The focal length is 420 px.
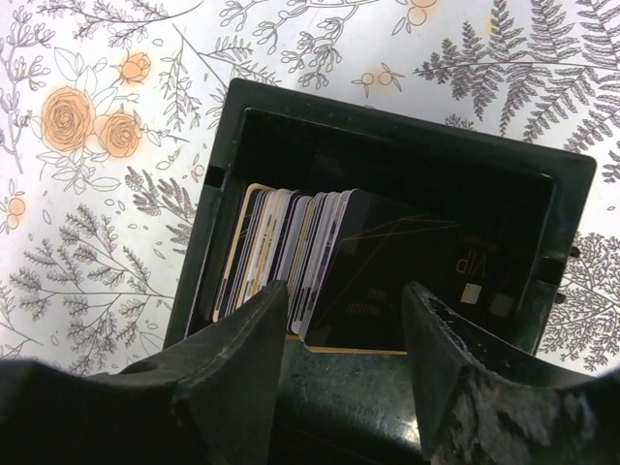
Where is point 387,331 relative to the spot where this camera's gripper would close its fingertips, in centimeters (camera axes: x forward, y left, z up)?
(0.5, -1.7, -1.7)

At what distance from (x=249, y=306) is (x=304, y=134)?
0.233ft

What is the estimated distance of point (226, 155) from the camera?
0.485 ft

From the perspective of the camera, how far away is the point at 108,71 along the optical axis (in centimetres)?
25.8

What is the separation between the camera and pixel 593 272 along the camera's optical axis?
0.588 feet

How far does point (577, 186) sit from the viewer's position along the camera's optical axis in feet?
0.371

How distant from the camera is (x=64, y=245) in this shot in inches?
10.60

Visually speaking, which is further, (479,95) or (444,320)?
(479,95)

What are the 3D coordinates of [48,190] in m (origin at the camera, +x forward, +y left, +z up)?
(0.272, 0.160, 0.026)

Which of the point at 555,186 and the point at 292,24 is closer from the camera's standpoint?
the point at 555,186

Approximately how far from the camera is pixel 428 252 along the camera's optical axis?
155 millimetres

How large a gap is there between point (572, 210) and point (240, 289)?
0.375ft

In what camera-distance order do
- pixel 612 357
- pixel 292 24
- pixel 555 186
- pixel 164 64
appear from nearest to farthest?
pixel 555 186 → pixel 612 357 → pixel 292 24 → pixel 164 64

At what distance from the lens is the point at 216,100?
0.237 metres

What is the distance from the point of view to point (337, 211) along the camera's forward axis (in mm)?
139

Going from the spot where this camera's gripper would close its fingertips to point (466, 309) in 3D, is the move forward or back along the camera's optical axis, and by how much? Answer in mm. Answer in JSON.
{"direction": "forward", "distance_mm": 22}

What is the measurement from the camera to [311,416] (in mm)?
221

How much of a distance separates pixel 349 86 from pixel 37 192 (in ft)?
0.674

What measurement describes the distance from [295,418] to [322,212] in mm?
133

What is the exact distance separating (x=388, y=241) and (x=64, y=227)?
0.710 ft

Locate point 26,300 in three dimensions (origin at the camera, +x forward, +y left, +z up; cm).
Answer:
(27.9, 17.8, -4.3)

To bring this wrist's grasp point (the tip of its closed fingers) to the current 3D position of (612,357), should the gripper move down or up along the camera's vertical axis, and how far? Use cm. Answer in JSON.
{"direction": "down", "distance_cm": 3.7}

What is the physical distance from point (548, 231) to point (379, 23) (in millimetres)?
144

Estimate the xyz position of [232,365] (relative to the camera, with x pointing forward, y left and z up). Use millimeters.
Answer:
(81, 15, -25)

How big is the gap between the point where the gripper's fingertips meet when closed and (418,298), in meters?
0.035

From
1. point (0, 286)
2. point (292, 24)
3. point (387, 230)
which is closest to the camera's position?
point (387, 230)
